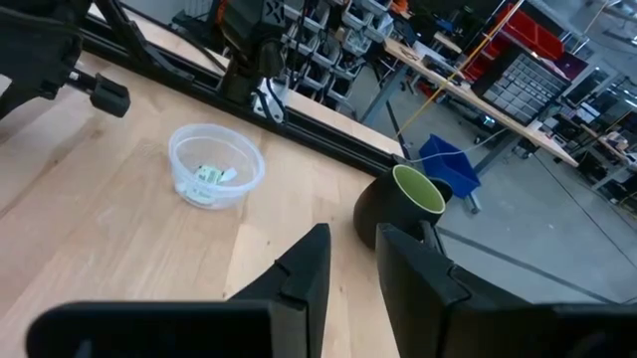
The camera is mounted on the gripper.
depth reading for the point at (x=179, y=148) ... 0.35 m
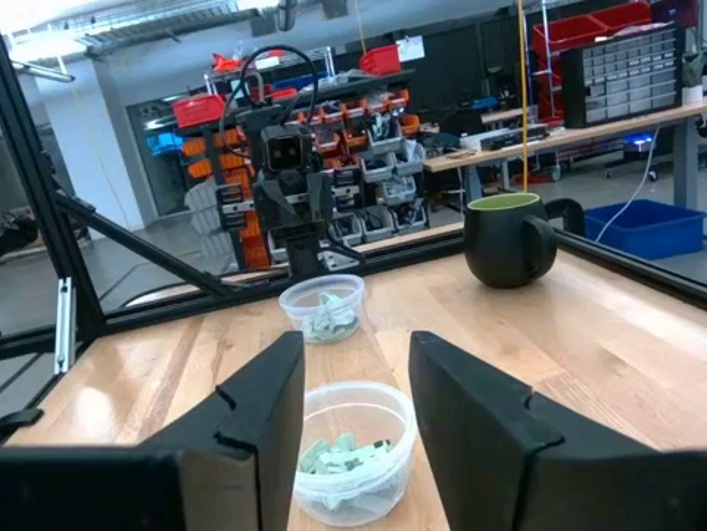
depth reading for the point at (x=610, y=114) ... 2.54 m
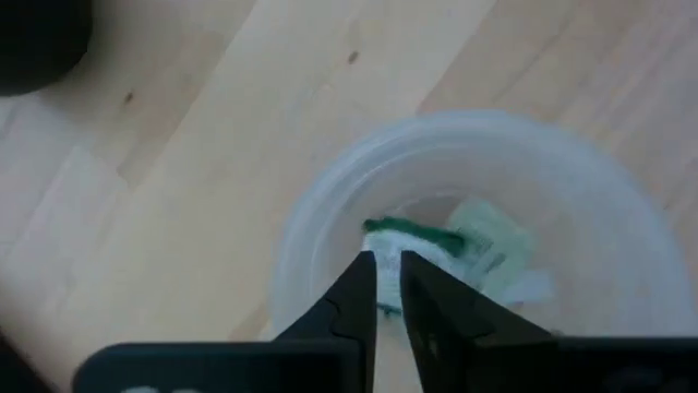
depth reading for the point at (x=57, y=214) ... 0.19 m
